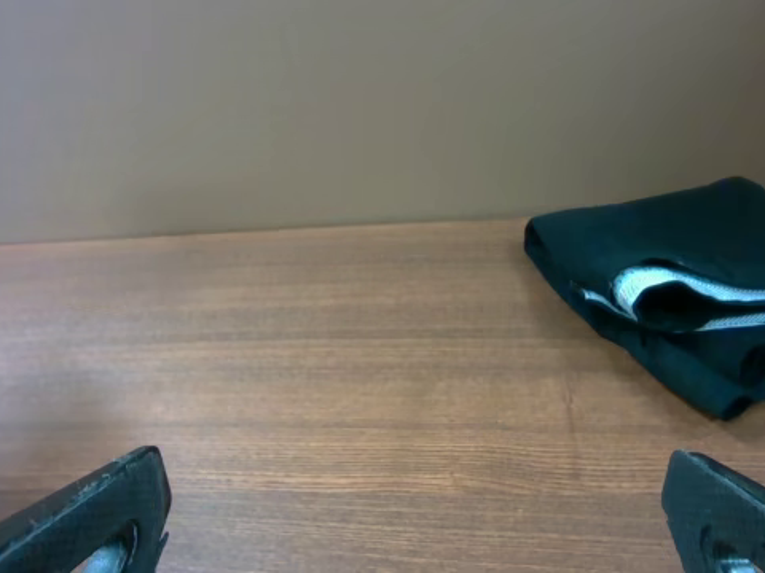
### What is the remaining forward travel for the fingers to reach the black cloth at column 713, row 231 (cm)?
approximately 34.6 cm

### Looking at this frame, should the TCP go left to align with the black cloth? (yes/no)
no

